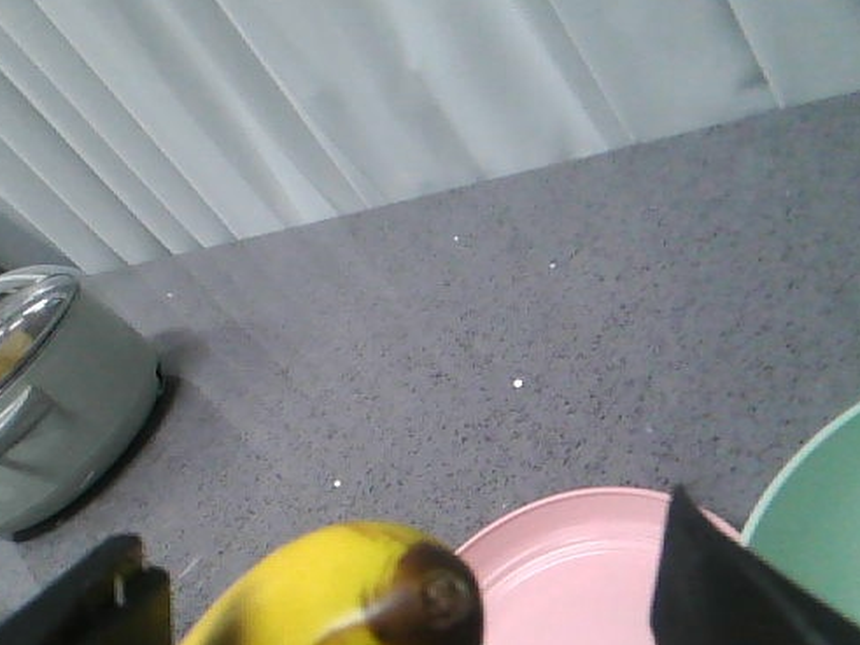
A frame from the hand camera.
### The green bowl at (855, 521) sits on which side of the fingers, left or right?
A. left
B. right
B

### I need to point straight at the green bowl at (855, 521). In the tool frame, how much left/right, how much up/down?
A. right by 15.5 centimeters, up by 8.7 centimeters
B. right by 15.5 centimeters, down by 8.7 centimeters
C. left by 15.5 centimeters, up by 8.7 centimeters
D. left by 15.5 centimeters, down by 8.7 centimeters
B

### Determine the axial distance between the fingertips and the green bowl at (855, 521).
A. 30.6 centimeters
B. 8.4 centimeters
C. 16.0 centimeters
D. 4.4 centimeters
C

